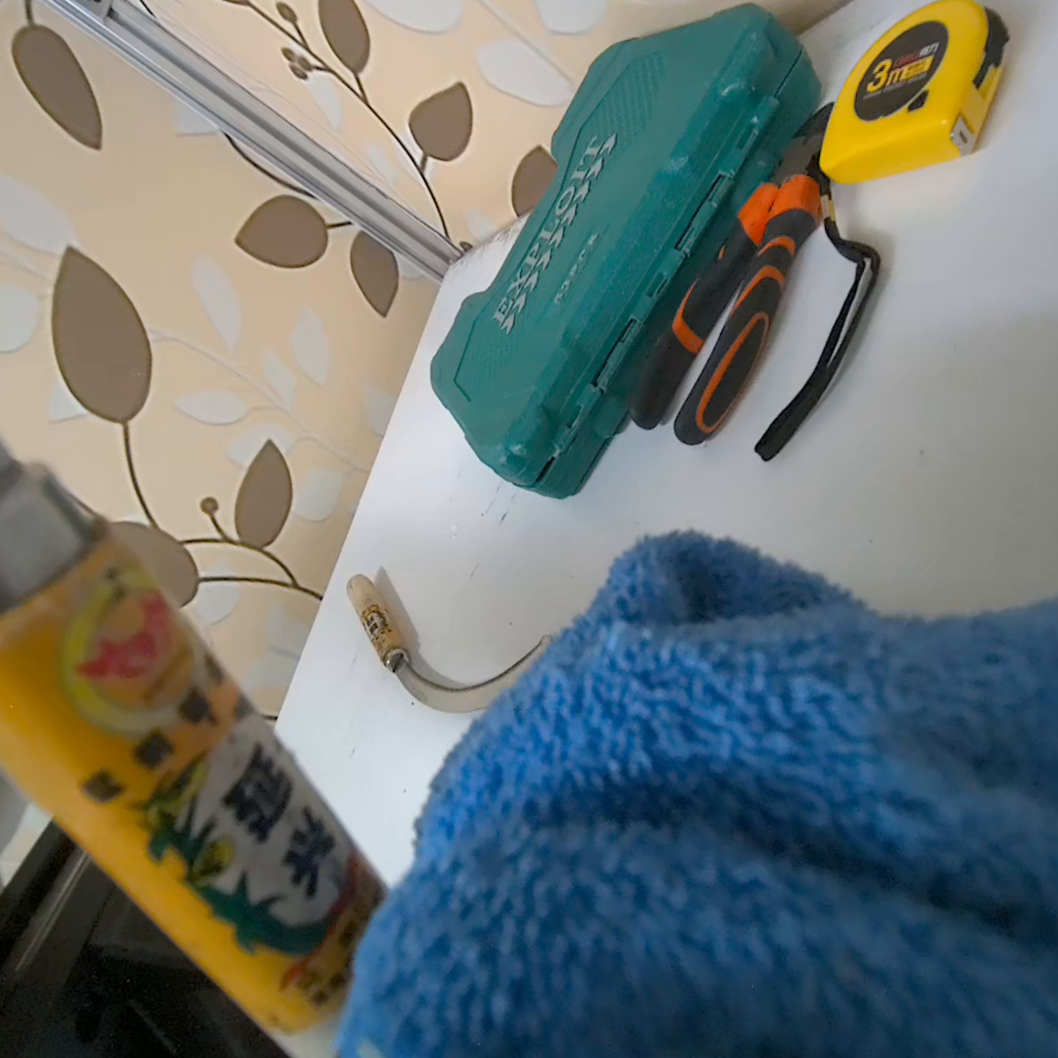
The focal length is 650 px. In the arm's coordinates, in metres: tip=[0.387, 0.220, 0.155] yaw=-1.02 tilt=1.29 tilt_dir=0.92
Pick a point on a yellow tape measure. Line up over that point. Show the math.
Yellow tape measure: pixel (923, 83)
Going straight down, the gripper lands at: (947, 1002)
Gap right in the image: about 0.106 m (measured in the arm's xy plane; from this camera angle, the point appears left of the landing spot)
Gap up in the image: about 0.260 m
Image right, in the arm's axes = (cos(yaw), sin(yaw)) = (cos(-1.02), sin(-1.02)) = (0.523, -0.852)
Image up, in the arm's axes = (-sin(yaw), cos(yaw)) = (0.852, 0.523)
Move = gap right * image right + gap up * image up = 0.106 * (0.523, -0.852) + 0.260 * (0.852, 0.523) = (0.277, 0.046) m
New position = tip + move = (0.387, 0.220) + (0.277, 0.046) = (0.664, 0.266) m
Length of the move = sqrt(0.277^2 + 0.046^2) = 0.281 m
Already lined up (within 0.02 m)? 0.281 >= 0.02, so no
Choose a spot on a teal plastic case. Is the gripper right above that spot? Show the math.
Teal plastic case: pixel (690, 107)
Going straight down, the gripper lands at: (947, 1002)
Gap right in the image: about 0.040 m (measured in the arm's xy plane; from this camera angle, the point appears left of the landing spot)
Gap up in the image: about 0.330 m
Image right, in the arm's axes = (cos(yaw), sin(yaw)) = (cos(-1.02), sin(-1.02)) = (0.523, -0.852)
Image up, in the arm's axes = (-sin(yaw), cos(yaw)) = (0.852, 0.523)
Move = gap right * image right + gap up * image up = 0.040 * (0.523, -0.852) + 0.330 * (0.852, 0.523) = (0.302, 0.139) m
New position = tip + move = (0.387, 0.220) + (0.302, 0.139) = (0.689, 0.359) m
Length of the move = sqrt(0.302^2 + 0.139^2) = 0.332 m
Lined up (within 0.02 m)? 0.332 >= 0.02, so no
